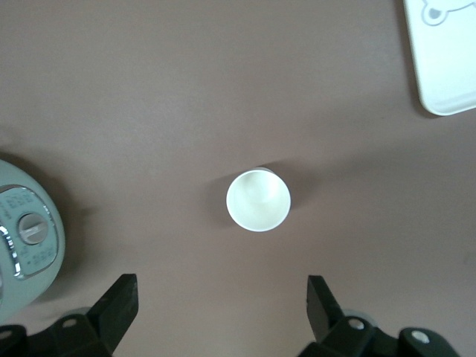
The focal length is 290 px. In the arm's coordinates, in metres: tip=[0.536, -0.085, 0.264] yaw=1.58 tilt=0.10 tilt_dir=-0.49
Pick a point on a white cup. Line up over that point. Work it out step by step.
White cup: at (247, 200)
Spot straight below the gripper: (241, 195)
Offset right in the image ≈ 0.008 m
Offset up in the image ≈ -0.009 m
Image right, in the arm's axes = (cos(yaw), sin(yaw)) = (cos(1.58), sin(1.58)) = (-0.009, 1.000)
Image up, in the arm's axes = (-sin(yaw), cos(yaw)) = (-1.000, -0.009)
Move = offset right · image right + offset up · image up = 0.008 · (-0.009, 1.000) + (-0.009) · (-1.000, -0.009) = (0.009, 0.008) m
New position = tip + move = (0.536, -0.085) + (0.009, 0.008) = (0.545, -0.077) m
Length of the move = √(0.009² + 0.008²) = 0.012 m
Already lined up (within 0.02 m)? 0.012 < 0.02, so yes
